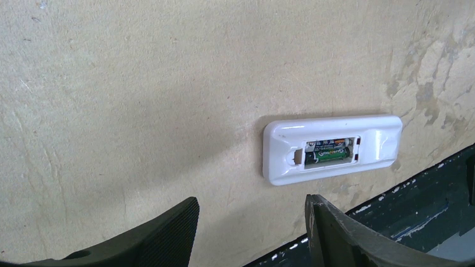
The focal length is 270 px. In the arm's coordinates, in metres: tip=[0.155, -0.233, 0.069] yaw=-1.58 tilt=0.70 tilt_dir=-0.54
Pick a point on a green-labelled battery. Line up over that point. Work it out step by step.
Green-labelled battery: at (335, 154)
Spot straight below the gripper: (226, 167)
Gap right in the image ~ 0.085 m
Gap up in the image ~ 0.007 m
Image right, in the arm's axes = (cos(yaw), sin(yaw)) = (cos(-1.58), sin(-1.58)) = (-0.009, -1.000)
Image up, in the arm's axes = (-sin(yaw), cos(yaw)) = (1.000, -0.009)
Move = gap right * image right + gap up * image up = 0.085 * (-0.009, -1.000) + 0.007 * (1.000, -0.009) = (0.006, -0.085) m
New position = tip + move = (0.155, -0.233) + (0.006, -0.085) = (0.161, -0.318) m
Distance to move = sqrt(0.006**2 + (-0.085)**2) = 0.085 m
Already lined up (within 0.02 m)? 0.085 >= 0.02, so no
